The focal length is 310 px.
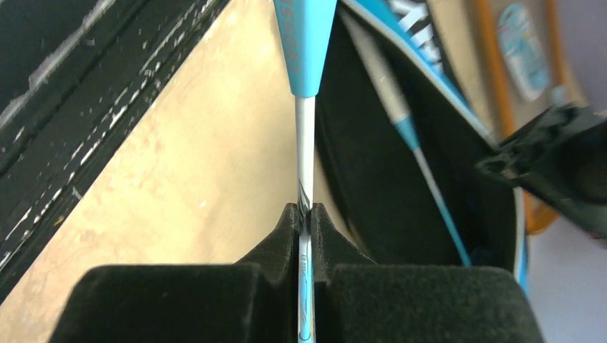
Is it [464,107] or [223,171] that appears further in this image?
[223,171]

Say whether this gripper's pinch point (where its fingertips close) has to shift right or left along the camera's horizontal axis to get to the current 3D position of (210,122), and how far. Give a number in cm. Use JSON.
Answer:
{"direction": "left", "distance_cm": 10.3}

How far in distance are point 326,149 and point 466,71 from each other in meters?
0.274

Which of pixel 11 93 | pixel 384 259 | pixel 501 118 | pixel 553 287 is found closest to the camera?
pixel 11 93

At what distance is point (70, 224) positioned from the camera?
0.937 ft

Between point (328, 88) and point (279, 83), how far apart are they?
5.8 cm

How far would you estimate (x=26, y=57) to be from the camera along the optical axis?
25.1 cm

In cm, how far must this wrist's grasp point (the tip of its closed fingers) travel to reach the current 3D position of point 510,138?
20.9

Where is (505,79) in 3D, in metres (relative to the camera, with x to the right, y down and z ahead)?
(0.317, -0.157, 0.496)

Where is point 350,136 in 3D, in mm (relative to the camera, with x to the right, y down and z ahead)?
(52, -51, 397)

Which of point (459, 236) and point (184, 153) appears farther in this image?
point (459, 236)

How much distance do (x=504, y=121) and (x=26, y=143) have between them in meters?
0.617

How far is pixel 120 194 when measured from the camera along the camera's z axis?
0.985 feet

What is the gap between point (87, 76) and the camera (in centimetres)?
27.3

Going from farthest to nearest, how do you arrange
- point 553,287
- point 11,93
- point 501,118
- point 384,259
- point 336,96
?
point 553,287 → point 501,118 → point 384,259 → point 336,96 → point 11,93

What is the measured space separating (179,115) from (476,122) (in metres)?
0.288

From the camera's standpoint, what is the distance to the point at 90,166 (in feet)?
0.935

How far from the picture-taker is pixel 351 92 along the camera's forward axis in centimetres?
38.1

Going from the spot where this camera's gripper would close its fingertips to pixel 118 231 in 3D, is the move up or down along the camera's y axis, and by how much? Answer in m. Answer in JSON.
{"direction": "down", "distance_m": 0.038}

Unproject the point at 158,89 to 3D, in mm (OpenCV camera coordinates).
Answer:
(-147, -85, 302)

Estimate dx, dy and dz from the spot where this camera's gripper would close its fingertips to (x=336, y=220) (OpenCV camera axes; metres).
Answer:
(0.038, 0.042, 0.263)

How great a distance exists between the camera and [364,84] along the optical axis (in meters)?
0.383

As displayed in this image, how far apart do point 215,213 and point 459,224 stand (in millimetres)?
344

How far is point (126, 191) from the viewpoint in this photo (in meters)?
0.302

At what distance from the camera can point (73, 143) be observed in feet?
0.903

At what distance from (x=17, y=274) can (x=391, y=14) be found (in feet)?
1.394

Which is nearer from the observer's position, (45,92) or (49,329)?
(45,92)
